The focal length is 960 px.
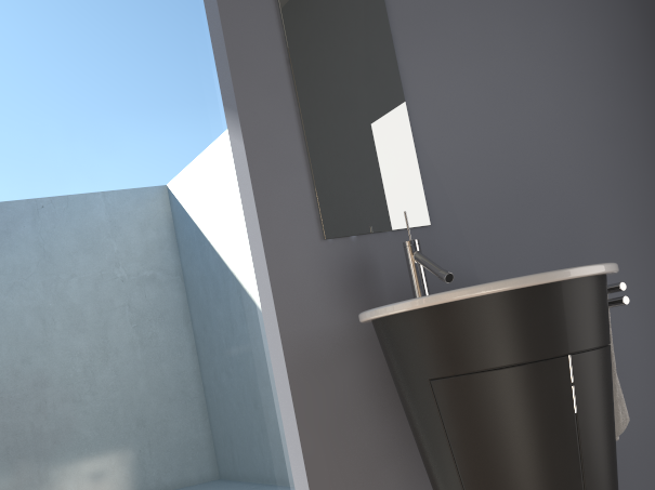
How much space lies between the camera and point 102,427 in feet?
8.16

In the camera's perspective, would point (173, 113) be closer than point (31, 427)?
No

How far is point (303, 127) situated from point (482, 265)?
697mm

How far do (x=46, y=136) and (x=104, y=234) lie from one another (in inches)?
12.1

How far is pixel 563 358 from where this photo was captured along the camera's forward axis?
2.17m

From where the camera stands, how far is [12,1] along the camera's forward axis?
260 cm

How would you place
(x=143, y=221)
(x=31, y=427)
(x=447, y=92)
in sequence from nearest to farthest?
(x=31, y=427) < (x=143, y=221) < (x=447, y=92)

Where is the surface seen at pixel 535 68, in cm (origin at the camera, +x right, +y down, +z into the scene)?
(67, -57, 318)

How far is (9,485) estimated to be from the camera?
2.36m

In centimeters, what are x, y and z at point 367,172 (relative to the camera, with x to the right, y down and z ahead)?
(12, -21, 283)

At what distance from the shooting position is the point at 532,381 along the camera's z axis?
2.16 metres

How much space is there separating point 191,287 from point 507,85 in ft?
4.03

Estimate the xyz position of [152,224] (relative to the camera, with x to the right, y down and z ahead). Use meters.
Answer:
(-0.49, -0.06, 2.65)

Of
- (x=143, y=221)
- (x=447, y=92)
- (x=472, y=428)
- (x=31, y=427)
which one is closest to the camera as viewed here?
(x=472, y=428)

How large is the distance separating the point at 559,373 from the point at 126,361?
3.70ft

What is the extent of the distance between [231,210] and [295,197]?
0.63 ft

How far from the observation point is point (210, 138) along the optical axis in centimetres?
277

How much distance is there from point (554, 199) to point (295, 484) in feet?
4.06

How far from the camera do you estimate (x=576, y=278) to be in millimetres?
2203

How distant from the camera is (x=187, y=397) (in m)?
2.60

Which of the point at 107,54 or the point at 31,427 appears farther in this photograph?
the point at 107,54

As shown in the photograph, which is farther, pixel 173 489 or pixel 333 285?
pixel 333 285

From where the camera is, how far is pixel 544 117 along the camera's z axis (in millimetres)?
3158
